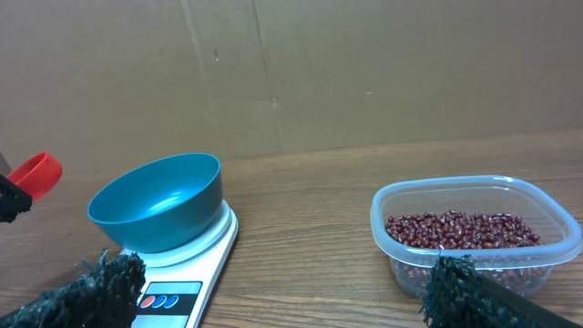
Query: Suppose a camera move to centre the red cup is too small. Which side of centre will the red cup still be on, right or left?
Result: Left.
Query: Which side of the red cup is its far side from the gripper, left or right, as the camera sees it?
Result: Left.
